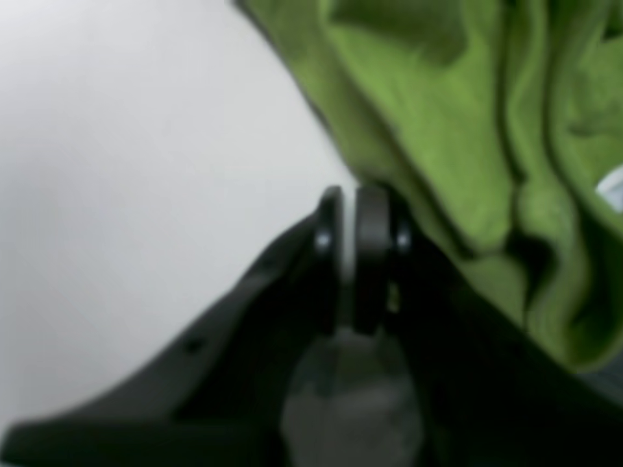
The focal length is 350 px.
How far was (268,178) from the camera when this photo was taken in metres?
0.098

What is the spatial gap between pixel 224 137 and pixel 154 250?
0.034 meters

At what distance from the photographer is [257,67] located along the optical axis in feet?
0.291

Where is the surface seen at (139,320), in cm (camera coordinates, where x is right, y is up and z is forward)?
(-4.5, -2.3, 10.1)

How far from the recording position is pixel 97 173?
88 millimetres

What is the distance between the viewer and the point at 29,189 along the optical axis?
86 mm

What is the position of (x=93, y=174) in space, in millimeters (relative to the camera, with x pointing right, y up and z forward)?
(-50, 14, 88)

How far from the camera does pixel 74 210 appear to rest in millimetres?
90

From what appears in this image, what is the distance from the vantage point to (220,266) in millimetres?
102

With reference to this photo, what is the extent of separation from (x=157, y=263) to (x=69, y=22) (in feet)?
0.181

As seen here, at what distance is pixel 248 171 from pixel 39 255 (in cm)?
5.3

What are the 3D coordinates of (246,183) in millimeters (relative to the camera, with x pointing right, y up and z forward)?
(-17, 13, 97)

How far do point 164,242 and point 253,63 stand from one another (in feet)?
0.165

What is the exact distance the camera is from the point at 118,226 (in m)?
0.093

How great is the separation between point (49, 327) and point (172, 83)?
2.70 inches

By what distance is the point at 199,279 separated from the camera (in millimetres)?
101

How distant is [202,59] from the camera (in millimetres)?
85
